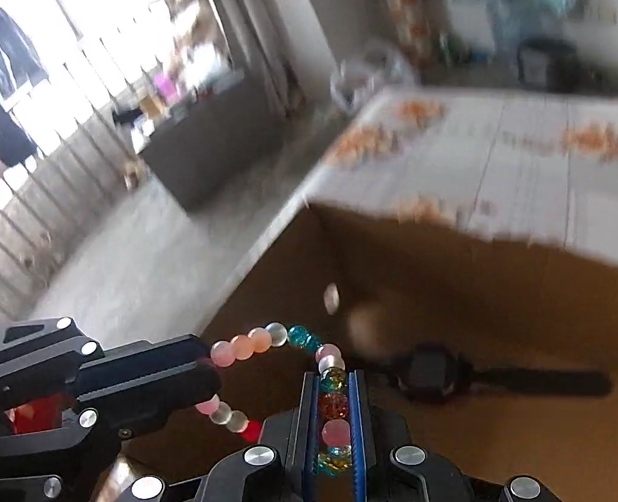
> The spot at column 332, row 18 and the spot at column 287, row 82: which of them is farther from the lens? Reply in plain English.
It would be the spot at column 287, row 82.
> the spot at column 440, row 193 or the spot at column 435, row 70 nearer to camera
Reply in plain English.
The spot at column 440, row 193 is closer to the camera.
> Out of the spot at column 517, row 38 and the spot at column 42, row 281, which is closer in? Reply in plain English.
The spot at column 517, row 38 is closer.
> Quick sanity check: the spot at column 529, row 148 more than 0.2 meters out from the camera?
yep
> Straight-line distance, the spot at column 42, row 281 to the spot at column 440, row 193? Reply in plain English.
2.56 meters
